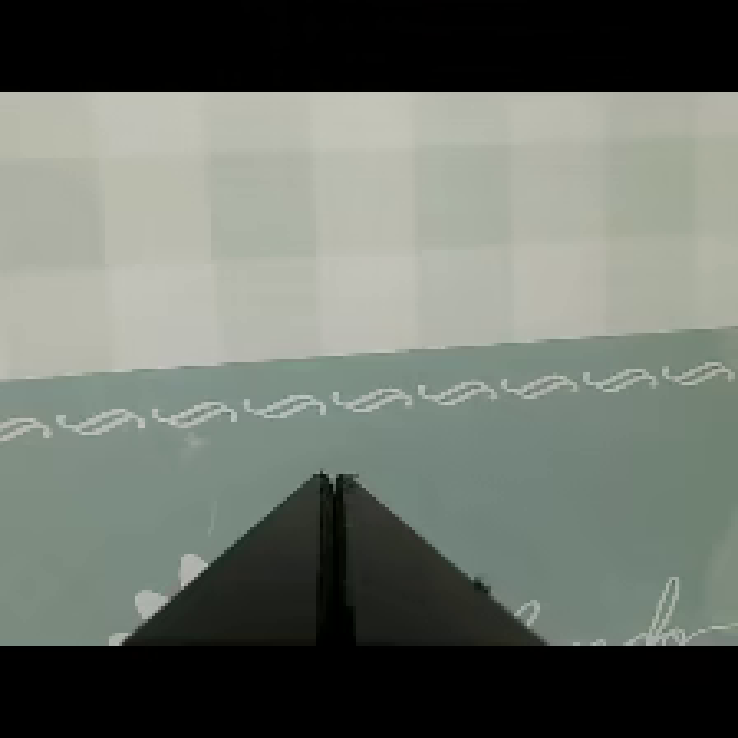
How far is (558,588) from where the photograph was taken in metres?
0.340

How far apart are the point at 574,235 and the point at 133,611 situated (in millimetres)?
232

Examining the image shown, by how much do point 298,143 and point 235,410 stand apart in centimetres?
10.5

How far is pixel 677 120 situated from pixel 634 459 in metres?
0.141

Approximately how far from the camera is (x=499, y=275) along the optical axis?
0.318m

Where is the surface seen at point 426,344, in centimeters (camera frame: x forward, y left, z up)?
(31.7, -3.3, 1.5)

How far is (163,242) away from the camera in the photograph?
0.975ft

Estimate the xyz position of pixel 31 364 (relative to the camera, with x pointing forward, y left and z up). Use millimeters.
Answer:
(296, 117, 7)

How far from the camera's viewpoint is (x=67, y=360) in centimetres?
29.8

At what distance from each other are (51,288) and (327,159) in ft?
0.376

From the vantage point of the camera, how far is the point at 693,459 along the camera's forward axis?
341 mm

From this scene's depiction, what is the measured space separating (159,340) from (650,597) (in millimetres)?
237

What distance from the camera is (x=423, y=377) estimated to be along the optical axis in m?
0.319

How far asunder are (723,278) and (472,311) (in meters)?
0.109

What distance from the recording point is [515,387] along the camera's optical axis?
1.066 feet

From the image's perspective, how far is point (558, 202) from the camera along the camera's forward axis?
317mm

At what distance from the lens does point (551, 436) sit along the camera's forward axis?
0.330m

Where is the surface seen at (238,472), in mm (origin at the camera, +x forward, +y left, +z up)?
(313, 42, -36)
